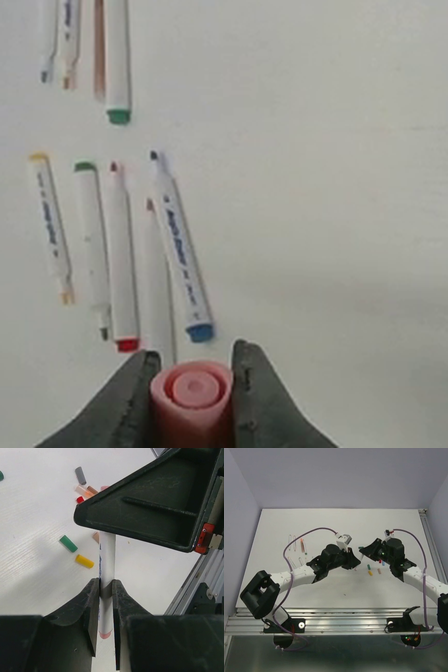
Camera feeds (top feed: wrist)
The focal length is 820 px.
nearer to lens (the spot at pixel (19, 401) / the spot at pixel (224, 280)) ... The spot at pixel (224, 280).
nearer item, the spot at pixel (313, 176) vs the spot at pixel (60, 5) ... The spot at pixel (313, 176).
the spot at pixel (106, 409) distance from viewpoint ... 10.9 centimetres.
distance camera to the spot at pixel (66, 310) ... 51.6 centimetres.
depth to the spot at pixel (287, 339) ... 35.9 centimetres.
